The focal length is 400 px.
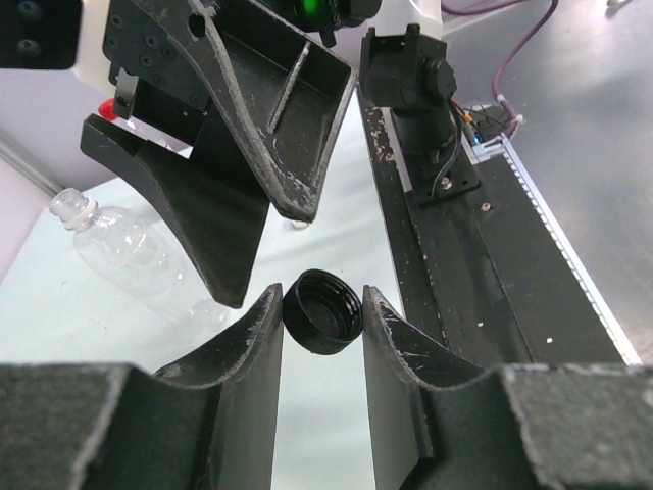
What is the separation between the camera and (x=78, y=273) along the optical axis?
0.641 meters

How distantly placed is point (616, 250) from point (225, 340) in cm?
36.5

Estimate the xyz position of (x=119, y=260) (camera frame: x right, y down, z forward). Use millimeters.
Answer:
(-186, 11, 351)

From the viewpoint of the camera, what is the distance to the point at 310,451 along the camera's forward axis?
13.17 inches

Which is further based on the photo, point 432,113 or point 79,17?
point 432,113

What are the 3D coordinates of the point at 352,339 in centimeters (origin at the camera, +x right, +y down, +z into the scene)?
(0.5, 2.2, 9.6)

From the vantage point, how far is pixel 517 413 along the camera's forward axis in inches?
1.26

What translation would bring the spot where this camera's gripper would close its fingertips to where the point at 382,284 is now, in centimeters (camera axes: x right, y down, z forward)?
(5.5, 2.0, 26.0)

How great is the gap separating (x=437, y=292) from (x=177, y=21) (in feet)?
1.008

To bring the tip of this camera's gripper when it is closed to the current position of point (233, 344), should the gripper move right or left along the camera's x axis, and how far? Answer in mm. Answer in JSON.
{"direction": "left", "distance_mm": 20}

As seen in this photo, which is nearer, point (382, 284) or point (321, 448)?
point (321, 448)

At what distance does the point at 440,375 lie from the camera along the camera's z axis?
34mm

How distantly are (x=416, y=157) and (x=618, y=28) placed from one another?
315 millimetres

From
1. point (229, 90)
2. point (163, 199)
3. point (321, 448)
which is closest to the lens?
point (229, 90)

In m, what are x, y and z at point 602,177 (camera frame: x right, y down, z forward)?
(0.266, -0.069, 0.385)

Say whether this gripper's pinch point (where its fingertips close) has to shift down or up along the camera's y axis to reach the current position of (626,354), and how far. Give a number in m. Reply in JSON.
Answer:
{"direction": "down", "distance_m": 0.061}

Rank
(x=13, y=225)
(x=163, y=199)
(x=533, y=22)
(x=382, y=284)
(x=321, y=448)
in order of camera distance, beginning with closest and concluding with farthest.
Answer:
(x=163, y=199), (x=321, y=448), (x=382, y=284), (x=533, y=22), (x=13, y=225)

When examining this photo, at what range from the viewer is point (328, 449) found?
331mm

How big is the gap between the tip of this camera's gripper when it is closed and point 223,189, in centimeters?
9.5

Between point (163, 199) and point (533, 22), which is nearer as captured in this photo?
point (163, 199)

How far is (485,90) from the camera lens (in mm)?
527

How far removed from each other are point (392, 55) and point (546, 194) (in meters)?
0.206

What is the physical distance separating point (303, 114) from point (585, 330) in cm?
28.2

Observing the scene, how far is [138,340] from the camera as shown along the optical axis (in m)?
0.494

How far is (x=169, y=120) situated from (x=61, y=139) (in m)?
0.766

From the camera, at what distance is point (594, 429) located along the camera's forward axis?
3.1 centimetres

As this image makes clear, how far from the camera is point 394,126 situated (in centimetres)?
52.7
